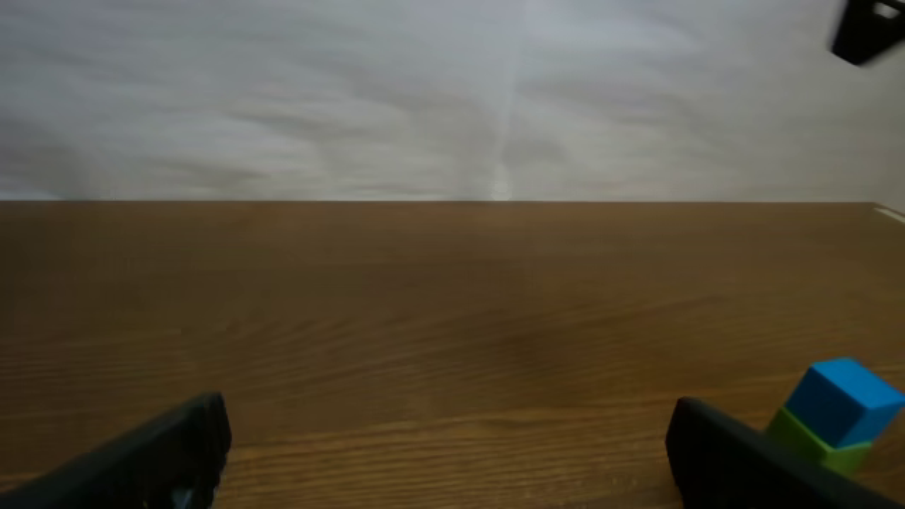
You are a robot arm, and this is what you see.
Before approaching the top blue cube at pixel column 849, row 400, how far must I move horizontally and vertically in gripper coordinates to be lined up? 7 inches to the right; 3 inches down
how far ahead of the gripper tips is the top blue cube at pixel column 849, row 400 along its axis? 4 inches
